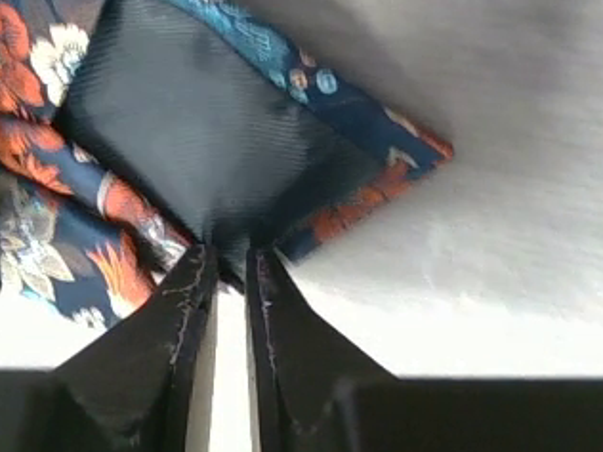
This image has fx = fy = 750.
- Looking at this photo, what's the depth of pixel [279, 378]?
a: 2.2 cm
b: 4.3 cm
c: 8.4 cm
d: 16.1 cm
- c
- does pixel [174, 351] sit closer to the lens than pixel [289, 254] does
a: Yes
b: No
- a
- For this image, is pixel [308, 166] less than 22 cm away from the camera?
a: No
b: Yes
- b
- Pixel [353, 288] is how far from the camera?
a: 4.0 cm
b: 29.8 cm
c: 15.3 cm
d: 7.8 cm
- c
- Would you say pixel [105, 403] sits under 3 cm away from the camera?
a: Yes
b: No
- b
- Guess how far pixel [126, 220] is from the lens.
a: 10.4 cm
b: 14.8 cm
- b
